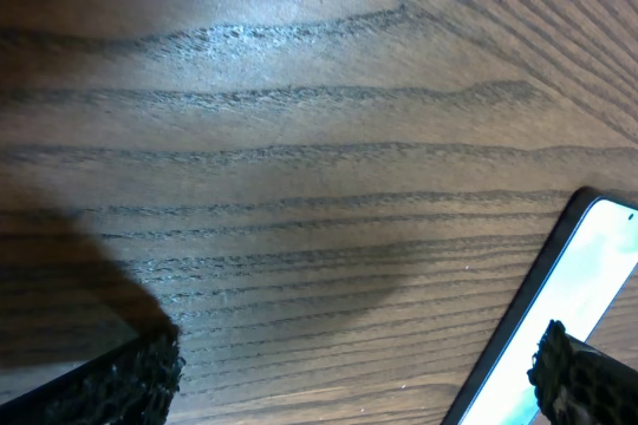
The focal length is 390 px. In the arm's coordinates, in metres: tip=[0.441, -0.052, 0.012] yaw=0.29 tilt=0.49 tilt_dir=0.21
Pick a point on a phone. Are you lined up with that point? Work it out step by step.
Phone: pixel (605, 230)
Spot straight below the gripper: (321, 293)
Gap right in the picture: about 0.128 m
Gap up in the picture: about -0.008 m (as if seen from straight overhead; perspective puts the point's pixel above the landing spot)
Picture right, in the arm's axes = (cos(yaw), sin(yaw)) = (cos(0.29), sin(0.29)) = (0.958, 0.286)
Picture up, in the arm's axes = (-sin(yaw), cos(yaw)) = (-0.286, 0.958)
Move = gap right * picture right + gap up * picture up = 0.128 * (0.958, 0.286) + (-0.008) * (-0.286, 0.958) = (0.125, 0.029) m
Target = tip + move = (0.441, -0.052) + (0.125, 0.029) = (0.566, -0.023) m
Length of the move = sqrt(0.125^2 + 0.029^2) = 0.128 m
Lined up (within 0.02 m)? 0.128 >= 0.02, so no
